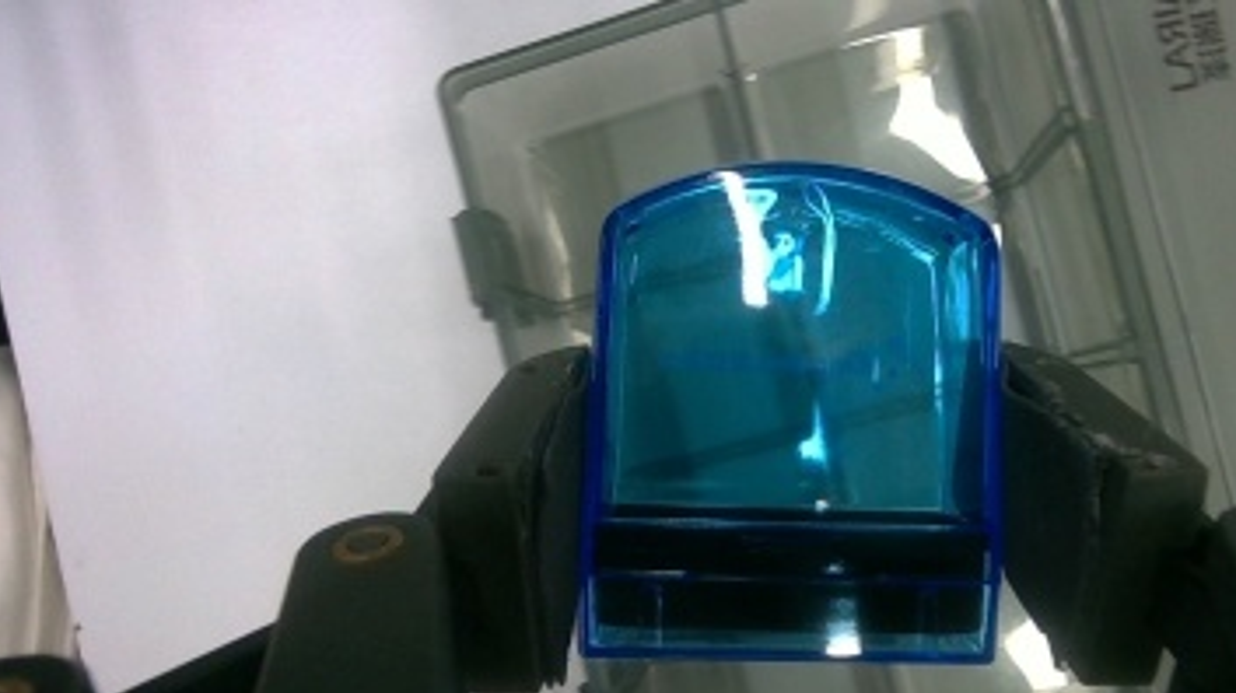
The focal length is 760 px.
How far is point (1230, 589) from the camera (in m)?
0.066
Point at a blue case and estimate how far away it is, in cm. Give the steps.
Position in the image: (793, 411)
Opposite edges: (784, 661), (791, 164)
Size in the image = sqrt((791 - 784)^2 + (661 - 164)^2) = 497 px
Real size ≈ 5.8 cm
Depth = focal length * real size / size in the image = 760 * 5.8 / 497 = 8.9 cm
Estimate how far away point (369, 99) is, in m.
0.218
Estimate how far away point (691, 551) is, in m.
0.087
